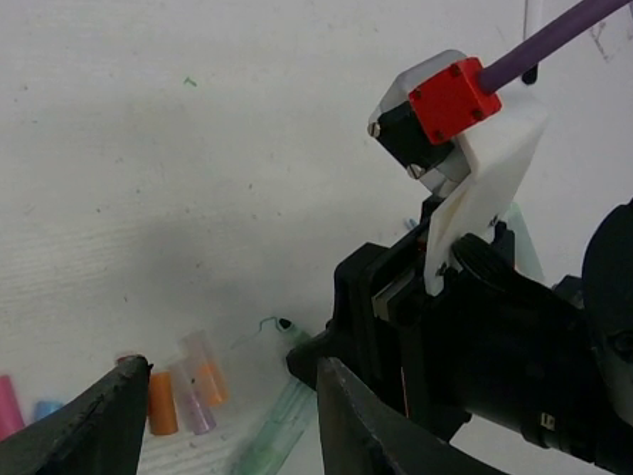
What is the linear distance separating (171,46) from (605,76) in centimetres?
48.8

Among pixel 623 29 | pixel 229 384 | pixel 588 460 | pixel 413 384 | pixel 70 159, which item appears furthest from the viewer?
pixel 623 29

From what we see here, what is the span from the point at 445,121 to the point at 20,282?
198 millimetres

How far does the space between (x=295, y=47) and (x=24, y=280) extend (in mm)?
227

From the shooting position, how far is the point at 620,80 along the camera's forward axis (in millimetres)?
634

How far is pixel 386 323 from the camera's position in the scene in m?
0.209

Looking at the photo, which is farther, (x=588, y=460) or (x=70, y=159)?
(x=70, y=159)

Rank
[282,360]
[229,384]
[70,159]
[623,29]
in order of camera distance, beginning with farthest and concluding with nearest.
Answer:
[623,29] > [282,360] > [229,384] > [70,159]

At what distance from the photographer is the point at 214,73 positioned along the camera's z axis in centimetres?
33.2

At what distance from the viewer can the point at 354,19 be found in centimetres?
41.2

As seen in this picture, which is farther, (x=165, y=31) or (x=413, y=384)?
(x=165, y=31)

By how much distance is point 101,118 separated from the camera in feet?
0.937

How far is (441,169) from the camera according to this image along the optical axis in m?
0.186

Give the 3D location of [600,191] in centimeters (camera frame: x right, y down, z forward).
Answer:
(27.4, -4.4, 56.2)

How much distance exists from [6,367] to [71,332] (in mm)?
33

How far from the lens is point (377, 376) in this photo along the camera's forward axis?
0.731 ft

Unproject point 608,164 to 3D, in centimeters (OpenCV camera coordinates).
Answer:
(29.0, -7.2, 58.2)

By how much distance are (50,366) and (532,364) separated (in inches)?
8.07

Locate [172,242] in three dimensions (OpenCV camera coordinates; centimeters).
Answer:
(-7.7, 0.3, 29.4)

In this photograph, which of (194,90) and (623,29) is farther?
(623,29)

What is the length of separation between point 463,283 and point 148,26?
0.226 metres

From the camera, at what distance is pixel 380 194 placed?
1.280 ft

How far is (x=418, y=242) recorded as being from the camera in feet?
0.701
